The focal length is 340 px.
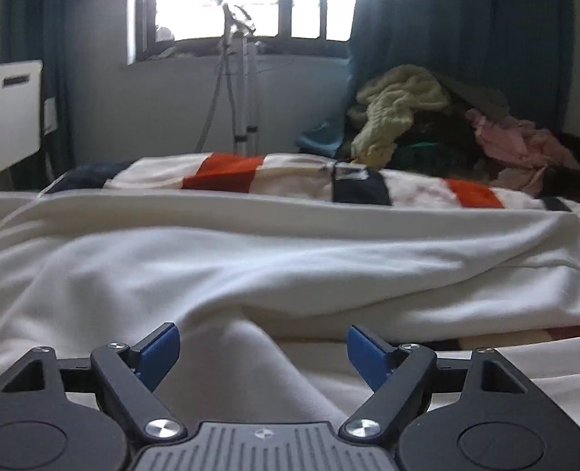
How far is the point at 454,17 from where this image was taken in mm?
1290

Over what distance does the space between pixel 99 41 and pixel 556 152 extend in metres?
2.201

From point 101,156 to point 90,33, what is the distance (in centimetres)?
68.0

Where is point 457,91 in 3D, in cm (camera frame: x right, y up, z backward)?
(75.9, 64.8, -129.7)

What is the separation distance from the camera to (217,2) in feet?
3.707

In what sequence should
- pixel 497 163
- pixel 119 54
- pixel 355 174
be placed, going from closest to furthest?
pixel 355 174
pixel 497 163
pixel 119 54

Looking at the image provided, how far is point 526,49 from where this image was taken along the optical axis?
1330mm

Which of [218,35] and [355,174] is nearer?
[355,174]

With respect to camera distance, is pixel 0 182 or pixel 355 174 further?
pixel 0 182

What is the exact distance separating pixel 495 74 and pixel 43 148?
2163 mm

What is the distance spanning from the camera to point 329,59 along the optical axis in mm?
1464

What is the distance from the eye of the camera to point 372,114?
123.0 cm

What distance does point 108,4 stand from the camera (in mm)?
1240

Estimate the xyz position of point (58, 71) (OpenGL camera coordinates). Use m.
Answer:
(-1.149, 0.848, -1.273)

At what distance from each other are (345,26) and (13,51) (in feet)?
5.792

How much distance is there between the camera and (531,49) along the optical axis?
1.325 metres

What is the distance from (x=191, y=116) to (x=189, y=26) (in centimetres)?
51.1

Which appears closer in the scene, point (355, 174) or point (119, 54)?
point (355, 174)

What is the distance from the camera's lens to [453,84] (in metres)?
1.319

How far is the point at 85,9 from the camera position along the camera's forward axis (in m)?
1.221

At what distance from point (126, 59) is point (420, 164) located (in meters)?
1.434

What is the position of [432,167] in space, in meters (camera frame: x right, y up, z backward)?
(0.521, 0.249, -1.149)

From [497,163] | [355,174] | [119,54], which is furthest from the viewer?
[119,54]
